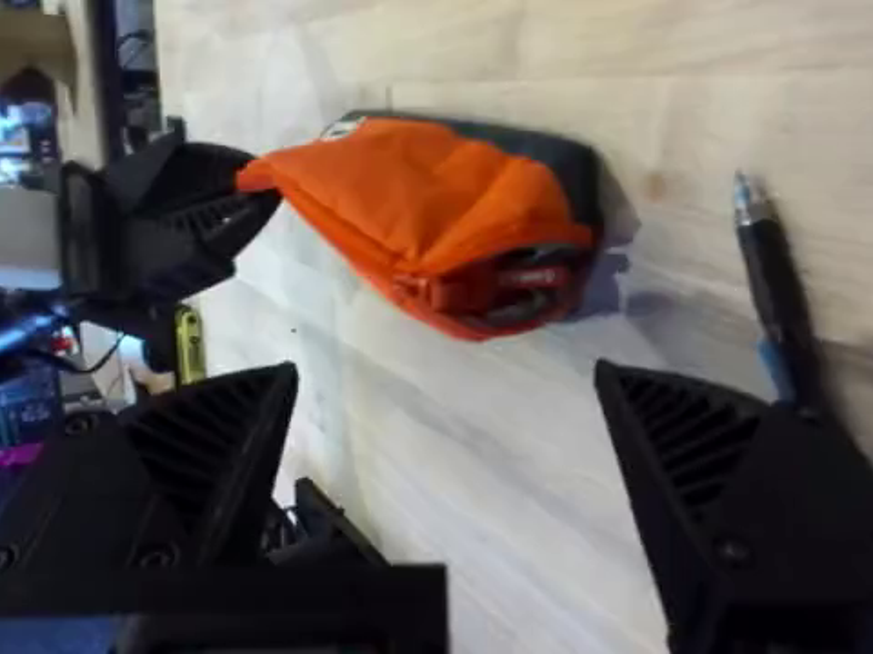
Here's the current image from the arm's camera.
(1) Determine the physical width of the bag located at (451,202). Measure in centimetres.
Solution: 13.6 centimetres wide.
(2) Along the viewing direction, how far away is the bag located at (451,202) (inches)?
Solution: Maybe 10.5 inches.
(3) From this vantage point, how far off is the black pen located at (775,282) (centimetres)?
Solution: Around 21.1 centimetres.
